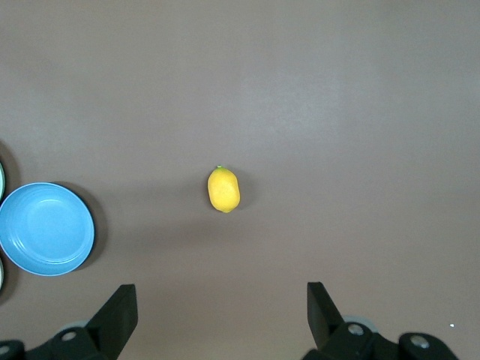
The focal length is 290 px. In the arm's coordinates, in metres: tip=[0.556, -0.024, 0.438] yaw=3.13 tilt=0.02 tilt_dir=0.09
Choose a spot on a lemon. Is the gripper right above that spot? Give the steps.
Lemon: pixel (223, 190)
Spot straight below the gripper: (239, 184)
Gap right in the image ≈ -0.029 m
Gap up in the image ≈ -0.002 m
Image right, in the arm's axes = (cos(yaw), sin(yaw)) = (cos(3.13), sin(3.13)) = (-1.000, 0.012)
Image up, in the arm's axes = (-sin(yaw), cos(yaw)) = (-0.012, -1.000)
Move = gap right × image right + gap up × image up = -0.029 × (-1.000, 0.012) + (-0.002) × (-0.012, -1.000) = (0.029, 0.002) m
Target = tip + move = (0.556, -0.024) + (0.029, 0.002) = (0.585, -0.022) m
Length of the move = √(0.029² + 0.002²) = 0.029 m
Lined up (within 0.02 m)? 0.029 ≥ 0.02, so no
